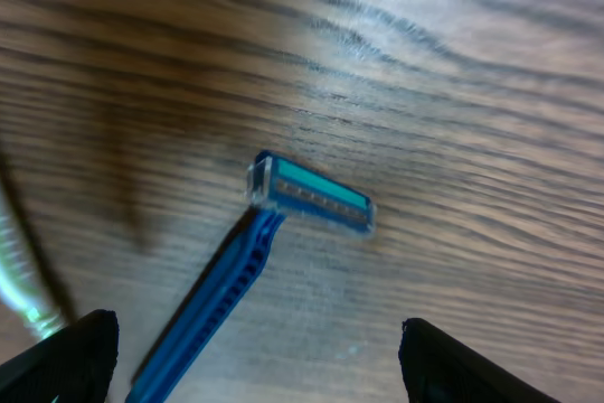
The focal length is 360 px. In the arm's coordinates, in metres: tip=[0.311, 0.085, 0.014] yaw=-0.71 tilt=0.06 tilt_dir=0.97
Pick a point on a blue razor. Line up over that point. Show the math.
Blue razor: pixel (290, 190)
Spot straight below the gripper: (255, 281)
Gap right in the picture ≈ 0.008 m
Gap up in the picture ≈ 0.038 m
Picture right, in the arm's axes = (cos(yaw), sin(yaw)) = (cos(-0.71), sin(-0.71)) = (0.758, -0.652)
Picture up, in the arm's axes = (-sin(yaw), cos(yaw)) = (0.652, 0.758)
Move = gap right × picture right + gap up × picture up = 0.008 × (0.758, -0.652) + 0.038 × (0.652, 0.758) = (0.031, 0.024) m
Goal = tip + move = (0.311, 0.085) + (0.031, 0.024) = (0.342, 0.109) m
Distance to move = √(0.031² + 0.024²) = 0.039 m
Lined up before the move (within 0.02 m)? 0.039 ≥ 0.02, so no
